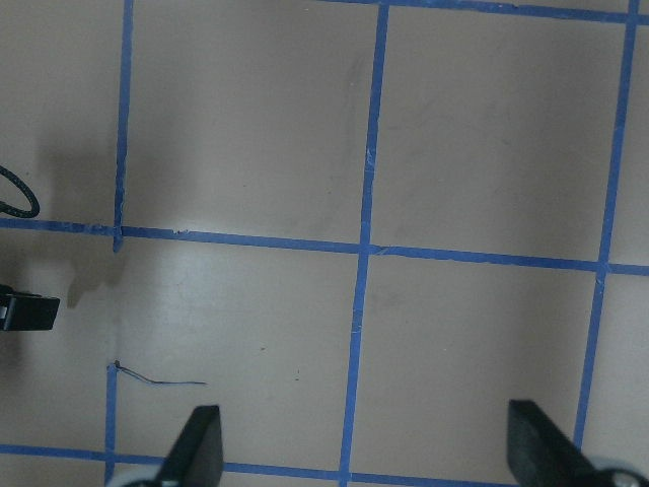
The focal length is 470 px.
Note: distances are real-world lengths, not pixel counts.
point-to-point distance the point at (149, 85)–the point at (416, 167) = 27.2 cm
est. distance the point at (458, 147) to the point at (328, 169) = 13.0 cm
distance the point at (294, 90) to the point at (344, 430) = 34.7 cm
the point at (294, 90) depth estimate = 45.8 cm
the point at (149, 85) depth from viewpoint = 45.9 cm
